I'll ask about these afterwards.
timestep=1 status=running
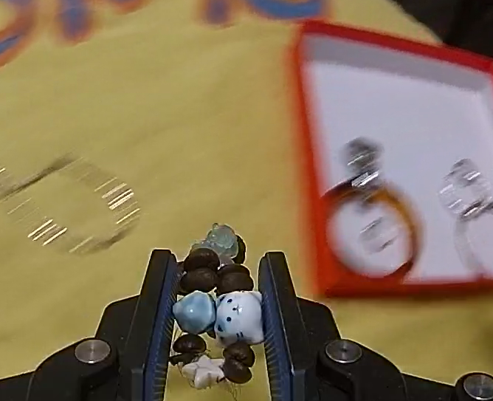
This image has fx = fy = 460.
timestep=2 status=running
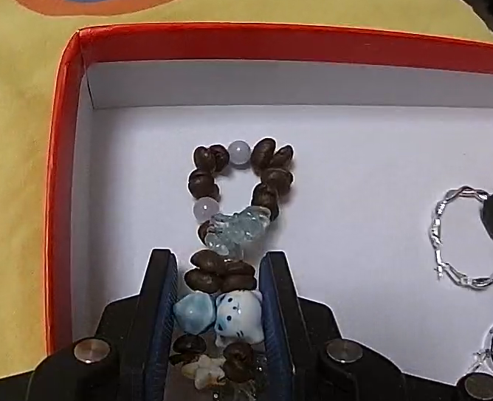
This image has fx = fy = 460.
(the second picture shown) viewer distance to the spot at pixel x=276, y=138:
15.3 cm.
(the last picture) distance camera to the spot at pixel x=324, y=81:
14.9 cm.
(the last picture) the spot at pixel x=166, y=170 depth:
14.2 cm.
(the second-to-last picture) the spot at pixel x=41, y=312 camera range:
21.1 cm.
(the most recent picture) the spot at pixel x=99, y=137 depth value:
13.8 cm.
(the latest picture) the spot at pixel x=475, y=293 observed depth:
15.1 cm.
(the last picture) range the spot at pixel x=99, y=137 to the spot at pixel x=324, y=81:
7.7 cm.
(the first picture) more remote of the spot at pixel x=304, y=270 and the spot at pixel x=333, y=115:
The spot at pixel x=333, y=115.
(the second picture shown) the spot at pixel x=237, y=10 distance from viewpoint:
17.4 cm.
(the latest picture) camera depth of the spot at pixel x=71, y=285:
10.5 cm.
